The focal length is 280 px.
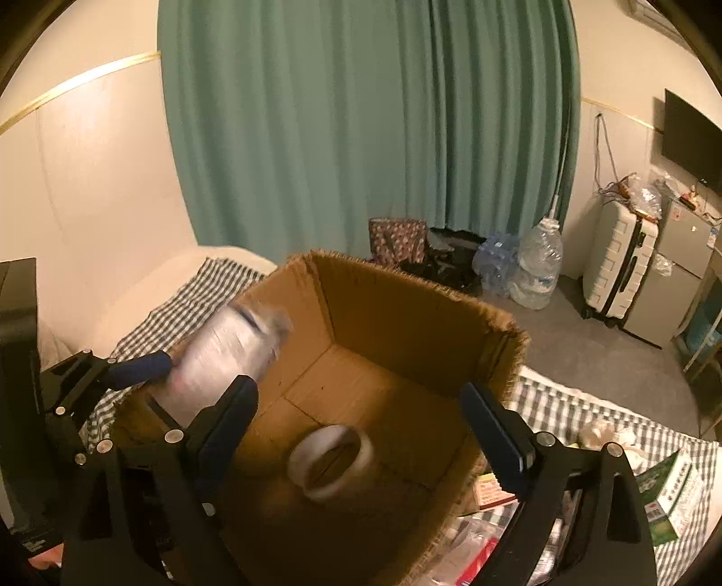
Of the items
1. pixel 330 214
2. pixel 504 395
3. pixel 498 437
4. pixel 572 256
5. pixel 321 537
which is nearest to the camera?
pixel 498 437

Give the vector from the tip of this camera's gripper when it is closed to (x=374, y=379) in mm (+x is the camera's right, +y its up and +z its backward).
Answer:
(15, -53, -186)

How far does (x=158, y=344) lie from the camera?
38.9cm

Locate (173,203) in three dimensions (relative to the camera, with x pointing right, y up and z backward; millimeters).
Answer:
(-447, 237, -521)

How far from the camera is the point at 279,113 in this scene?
2.287ft

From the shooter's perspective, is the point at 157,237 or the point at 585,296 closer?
the point at 157,237

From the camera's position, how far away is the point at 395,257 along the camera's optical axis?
1.512 m

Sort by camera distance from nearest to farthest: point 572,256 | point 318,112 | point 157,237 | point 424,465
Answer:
1. point 424,465
2. point 157,237
3. point 318,112
4. point 572,256

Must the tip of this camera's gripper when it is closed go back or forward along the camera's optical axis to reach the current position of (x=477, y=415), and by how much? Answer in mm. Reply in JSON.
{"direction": "back", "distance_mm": 38}

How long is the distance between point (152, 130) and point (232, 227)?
1.411 feet

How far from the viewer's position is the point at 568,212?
126.7 centimetres

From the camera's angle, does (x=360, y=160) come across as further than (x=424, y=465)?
Yes

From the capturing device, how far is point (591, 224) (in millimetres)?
1185

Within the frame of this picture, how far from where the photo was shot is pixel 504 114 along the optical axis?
122.3cm

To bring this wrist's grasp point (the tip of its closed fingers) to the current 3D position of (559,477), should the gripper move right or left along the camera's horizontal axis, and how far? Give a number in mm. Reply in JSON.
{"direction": "right", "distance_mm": 52}

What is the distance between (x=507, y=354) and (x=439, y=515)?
0.388ft

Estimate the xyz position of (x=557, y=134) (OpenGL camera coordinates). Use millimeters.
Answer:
(1127, 968, -1078)

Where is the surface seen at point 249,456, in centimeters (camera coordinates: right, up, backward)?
(-12.1, -16.7, -25.2)

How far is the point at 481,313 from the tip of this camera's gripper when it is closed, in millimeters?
107

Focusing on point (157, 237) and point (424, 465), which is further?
point (157, 237)

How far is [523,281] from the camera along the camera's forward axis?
120.2cm

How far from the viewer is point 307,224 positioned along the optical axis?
3.224 ft

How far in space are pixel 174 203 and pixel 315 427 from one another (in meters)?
0.596

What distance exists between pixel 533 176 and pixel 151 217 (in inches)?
72.27

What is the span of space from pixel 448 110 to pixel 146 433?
1963mm

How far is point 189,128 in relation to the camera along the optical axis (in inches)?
21.55

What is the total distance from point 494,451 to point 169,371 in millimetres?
206
